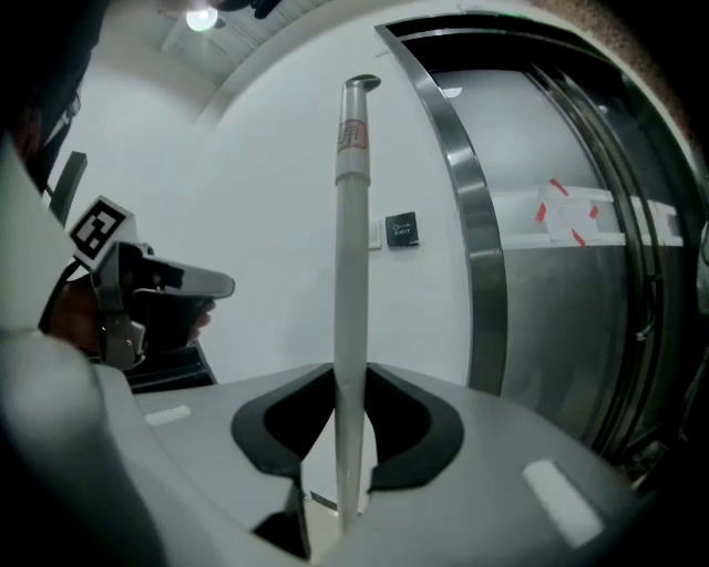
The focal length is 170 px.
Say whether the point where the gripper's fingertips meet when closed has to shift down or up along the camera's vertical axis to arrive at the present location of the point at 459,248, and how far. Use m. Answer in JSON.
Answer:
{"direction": "up", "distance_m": 0.135}

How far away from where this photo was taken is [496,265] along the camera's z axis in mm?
305

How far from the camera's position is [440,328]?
0.386 meters

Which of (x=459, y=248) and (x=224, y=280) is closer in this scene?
(x=224, y=280)

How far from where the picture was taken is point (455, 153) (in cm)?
34.7

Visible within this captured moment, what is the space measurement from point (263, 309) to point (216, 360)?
2.331ft

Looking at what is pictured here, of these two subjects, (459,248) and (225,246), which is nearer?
(459,248)

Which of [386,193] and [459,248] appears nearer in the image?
[459,248]

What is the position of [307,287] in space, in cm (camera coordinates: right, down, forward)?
(-16.8, 2.1, 57.2)

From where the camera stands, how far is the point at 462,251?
0.374 m

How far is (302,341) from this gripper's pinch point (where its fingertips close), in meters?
0.520

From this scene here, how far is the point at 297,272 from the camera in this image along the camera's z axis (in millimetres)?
597

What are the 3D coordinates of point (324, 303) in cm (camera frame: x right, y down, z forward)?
(-10.2, 7.4, 53.7)

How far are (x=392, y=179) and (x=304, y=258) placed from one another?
39.8 centimetres

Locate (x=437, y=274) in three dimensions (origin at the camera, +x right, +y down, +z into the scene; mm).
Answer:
(207, -18, 400)

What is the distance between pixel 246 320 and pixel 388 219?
0.779 meters

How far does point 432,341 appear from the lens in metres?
0.391

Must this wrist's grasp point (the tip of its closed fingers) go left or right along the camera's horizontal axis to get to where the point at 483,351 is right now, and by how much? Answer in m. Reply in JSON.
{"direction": "right", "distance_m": 0.297}

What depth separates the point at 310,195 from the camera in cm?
59.5

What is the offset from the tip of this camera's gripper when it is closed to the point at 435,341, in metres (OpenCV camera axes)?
(0.212, 0.101, 0.281)

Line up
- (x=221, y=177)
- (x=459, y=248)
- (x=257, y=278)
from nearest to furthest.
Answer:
(x=459, y=248) < (x=257, y=278) < (x=221, y=177)

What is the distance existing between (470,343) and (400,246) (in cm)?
30.7

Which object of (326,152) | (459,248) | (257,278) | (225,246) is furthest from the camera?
(225,246)

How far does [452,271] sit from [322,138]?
2.441 feet

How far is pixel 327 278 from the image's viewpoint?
1.766 feet

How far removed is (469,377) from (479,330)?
0.389 ft

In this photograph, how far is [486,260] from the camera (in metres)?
0.316
